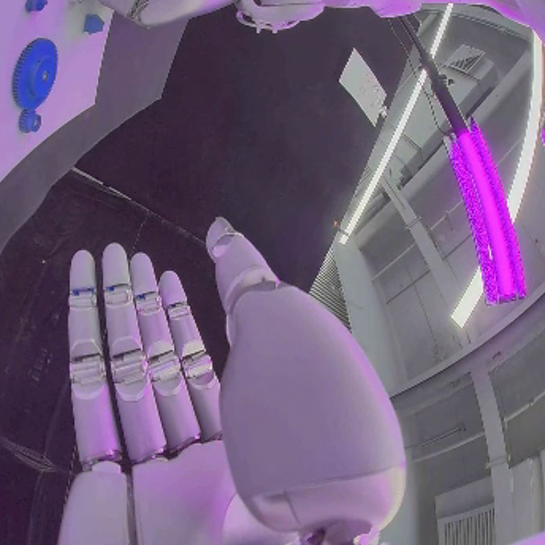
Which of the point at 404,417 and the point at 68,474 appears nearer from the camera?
the point at 68,474

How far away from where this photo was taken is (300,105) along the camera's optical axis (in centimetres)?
94.7

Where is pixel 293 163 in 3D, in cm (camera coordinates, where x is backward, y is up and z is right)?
(-104.6, 43.8, 11.4)

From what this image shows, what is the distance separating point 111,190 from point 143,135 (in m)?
0.25

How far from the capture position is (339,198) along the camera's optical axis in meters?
1.21

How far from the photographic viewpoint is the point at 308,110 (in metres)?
0.97

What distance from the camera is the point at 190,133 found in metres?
0.84

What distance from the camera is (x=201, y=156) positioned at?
2.919ft

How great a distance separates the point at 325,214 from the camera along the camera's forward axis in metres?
1.22

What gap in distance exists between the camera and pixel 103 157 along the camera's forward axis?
0.72m

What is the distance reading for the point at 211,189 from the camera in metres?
0.96

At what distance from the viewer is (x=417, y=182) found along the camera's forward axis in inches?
103.02

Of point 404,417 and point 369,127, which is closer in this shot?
point 369,127

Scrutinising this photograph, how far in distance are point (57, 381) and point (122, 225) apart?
555 mm

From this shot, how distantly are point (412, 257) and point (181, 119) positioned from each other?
284.5 centimetres

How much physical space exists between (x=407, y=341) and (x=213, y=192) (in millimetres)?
2608

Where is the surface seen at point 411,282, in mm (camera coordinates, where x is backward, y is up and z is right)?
(-2512, -53, 1811)

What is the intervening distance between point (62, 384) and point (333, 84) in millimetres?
1517

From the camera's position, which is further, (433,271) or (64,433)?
(433,271)

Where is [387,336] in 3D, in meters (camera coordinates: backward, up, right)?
(-2.427, -0.589, 1.442)

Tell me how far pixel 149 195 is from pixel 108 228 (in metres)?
0.23

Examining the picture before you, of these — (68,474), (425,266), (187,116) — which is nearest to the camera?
(68,474)

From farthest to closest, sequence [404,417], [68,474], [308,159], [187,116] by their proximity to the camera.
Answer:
[404,417]
[308,159]
[187,116]
[68,474]
